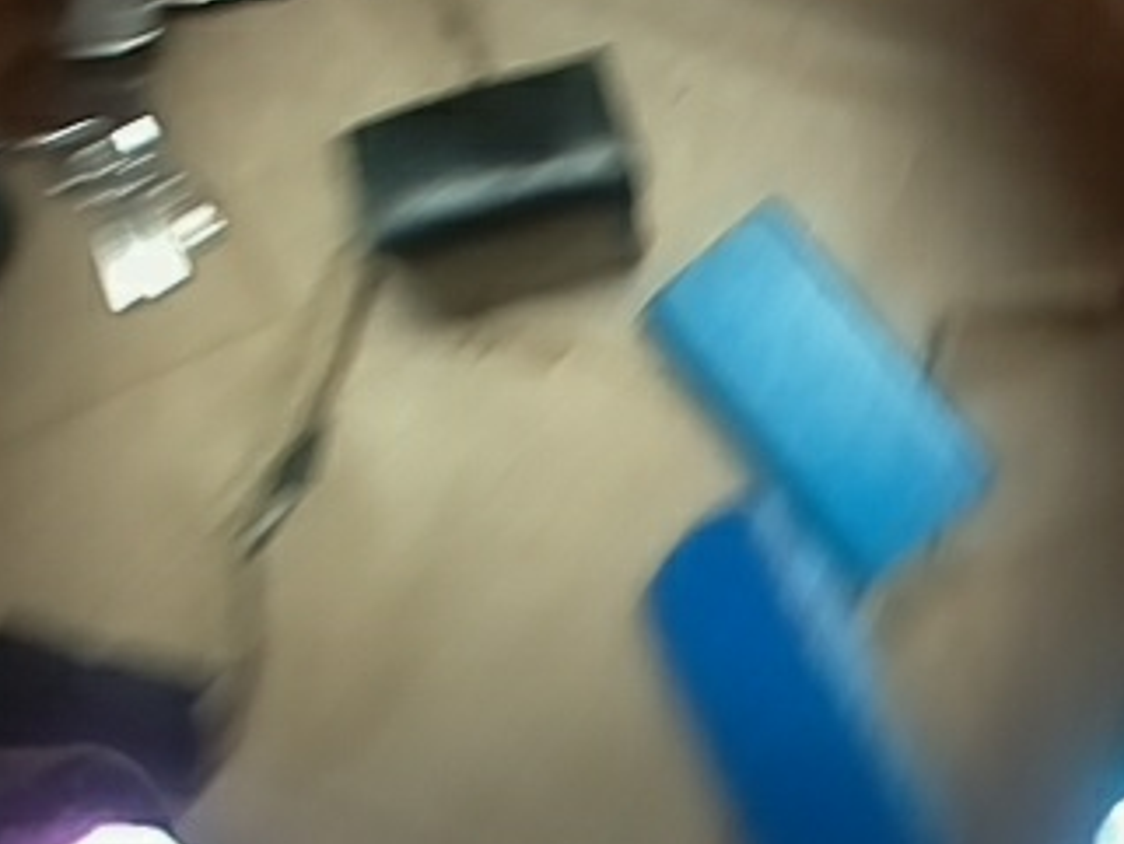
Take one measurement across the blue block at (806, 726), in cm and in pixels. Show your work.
Actual span ≈ 3.2 cm
Endpoints: (716, 767), (876, 695)
Span in the image = √((876 − 716)² + (767 − 695)²) = 175 px
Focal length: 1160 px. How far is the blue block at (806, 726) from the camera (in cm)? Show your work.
Depth = focal length × actual span ÷ span in the image = 1160 × 3.2 ÷ 175 = 21.2 cm
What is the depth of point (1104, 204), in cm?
21.9
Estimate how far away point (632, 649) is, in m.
0.218
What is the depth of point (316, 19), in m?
0.235
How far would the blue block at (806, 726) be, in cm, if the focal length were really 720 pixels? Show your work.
Depth = focal length × actual span ÷ span in the image = 720 × 3.2 ÷ 175 = 13.2 cm
